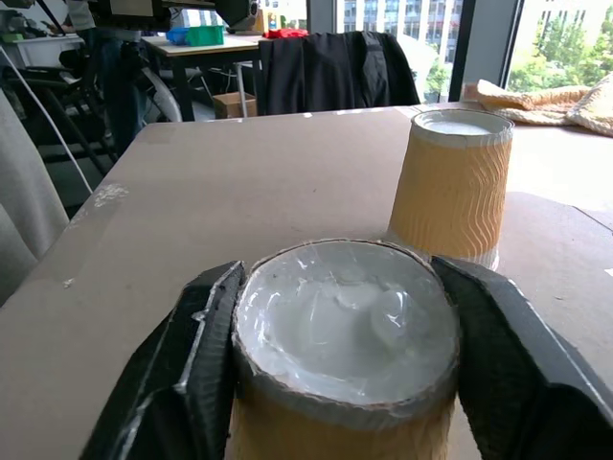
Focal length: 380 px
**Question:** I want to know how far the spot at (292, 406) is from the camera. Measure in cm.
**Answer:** Roughly 6.9 cm.

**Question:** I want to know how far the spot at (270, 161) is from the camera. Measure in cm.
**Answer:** Roughly 41.4 cm.

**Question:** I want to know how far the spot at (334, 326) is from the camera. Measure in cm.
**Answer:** Roughly 8.5 cm.

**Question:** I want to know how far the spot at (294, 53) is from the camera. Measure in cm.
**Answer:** Roughly 110.7 cm.

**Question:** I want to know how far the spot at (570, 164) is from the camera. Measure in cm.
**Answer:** Roughly 37.7 cm.

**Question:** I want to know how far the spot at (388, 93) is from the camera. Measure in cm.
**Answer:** Roughly 121.2 cm.

